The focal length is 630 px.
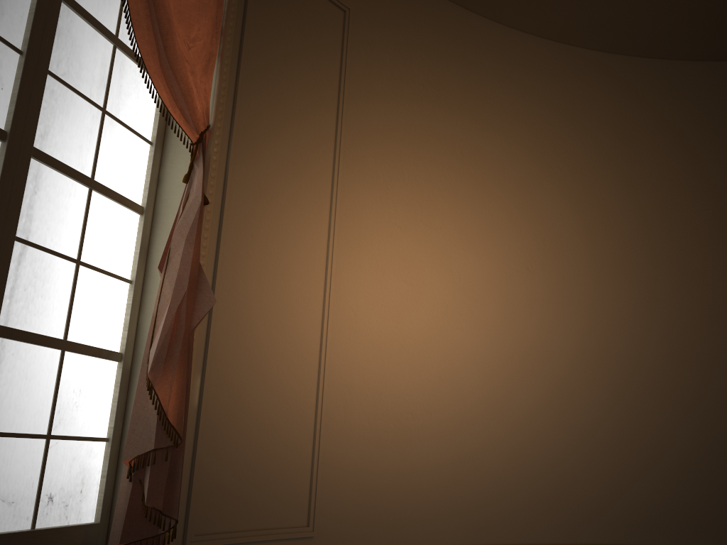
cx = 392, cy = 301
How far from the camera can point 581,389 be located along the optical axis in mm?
3941

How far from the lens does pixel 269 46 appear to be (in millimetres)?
3044

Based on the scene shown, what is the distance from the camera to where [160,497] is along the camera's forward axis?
2.23m

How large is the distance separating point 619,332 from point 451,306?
47.8 inches

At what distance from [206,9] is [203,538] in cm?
222

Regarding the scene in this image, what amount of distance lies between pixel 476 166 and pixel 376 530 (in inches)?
88.9

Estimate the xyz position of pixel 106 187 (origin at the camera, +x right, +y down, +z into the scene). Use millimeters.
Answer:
(-1116, -444, 2452)

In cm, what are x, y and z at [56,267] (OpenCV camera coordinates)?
(-119, -12, 222)

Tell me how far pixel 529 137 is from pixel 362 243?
1.59 meters

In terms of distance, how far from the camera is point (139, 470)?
7.47ft

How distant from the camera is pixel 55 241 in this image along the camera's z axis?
223 cm

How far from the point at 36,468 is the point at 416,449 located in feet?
6.04

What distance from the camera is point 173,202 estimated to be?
2.67 meters

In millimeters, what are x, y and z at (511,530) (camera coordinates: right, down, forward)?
(677, 1303, 3582)

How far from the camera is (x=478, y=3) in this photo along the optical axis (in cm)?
415

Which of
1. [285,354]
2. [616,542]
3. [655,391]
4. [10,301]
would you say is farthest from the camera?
[655,391]

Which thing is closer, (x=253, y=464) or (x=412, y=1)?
(x=253, y=464)

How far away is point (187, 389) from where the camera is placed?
2373 millimetres

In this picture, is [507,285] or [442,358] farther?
[507,285]

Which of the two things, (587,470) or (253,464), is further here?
(587,470)

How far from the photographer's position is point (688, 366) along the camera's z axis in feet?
13.4

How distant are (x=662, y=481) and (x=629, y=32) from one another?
3.02m

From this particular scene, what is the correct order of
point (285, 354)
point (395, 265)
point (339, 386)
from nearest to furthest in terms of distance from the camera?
point (285, 354), point (339, 386), point (395, 265)
